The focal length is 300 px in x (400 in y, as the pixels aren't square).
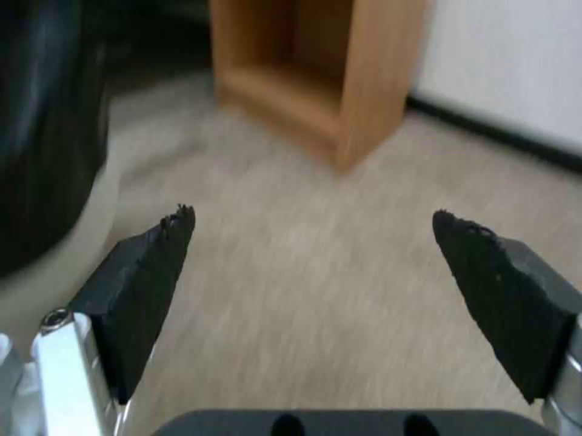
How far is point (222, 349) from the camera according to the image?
35.2 centimetres

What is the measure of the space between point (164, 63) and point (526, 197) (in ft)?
3.590

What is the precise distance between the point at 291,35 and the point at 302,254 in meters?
0.654

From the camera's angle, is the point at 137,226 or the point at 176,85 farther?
the point at 176,85

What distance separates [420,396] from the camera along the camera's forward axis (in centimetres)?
32.9

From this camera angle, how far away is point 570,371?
0.070m

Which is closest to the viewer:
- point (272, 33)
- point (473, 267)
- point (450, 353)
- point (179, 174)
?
point (473, 267)

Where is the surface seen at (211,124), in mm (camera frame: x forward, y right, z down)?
(738, -198, -180)

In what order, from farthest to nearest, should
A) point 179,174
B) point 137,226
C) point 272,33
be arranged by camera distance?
point 272,33 > point 179,174 > point 137,226

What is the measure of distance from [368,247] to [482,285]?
1.281 ft

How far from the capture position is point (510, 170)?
0.675m

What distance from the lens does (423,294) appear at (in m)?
0.423

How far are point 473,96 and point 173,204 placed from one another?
2.428 ft

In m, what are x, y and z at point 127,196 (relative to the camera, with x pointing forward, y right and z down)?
(0.533, -0.296, -0.032)

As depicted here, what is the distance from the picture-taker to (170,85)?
2.957 ft

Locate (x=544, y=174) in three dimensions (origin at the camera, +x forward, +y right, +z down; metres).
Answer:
(0.670, 0.583, -0.080)

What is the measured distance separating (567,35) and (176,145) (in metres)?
0.845

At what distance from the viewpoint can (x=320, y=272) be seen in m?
0.439

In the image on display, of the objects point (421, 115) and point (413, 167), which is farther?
point (421, 115)

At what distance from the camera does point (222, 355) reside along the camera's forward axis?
34.6cm

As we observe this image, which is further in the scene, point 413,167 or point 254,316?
point 413,167

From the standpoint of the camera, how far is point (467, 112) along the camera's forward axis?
760 millimetres

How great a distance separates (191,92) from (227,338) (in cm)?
67.9
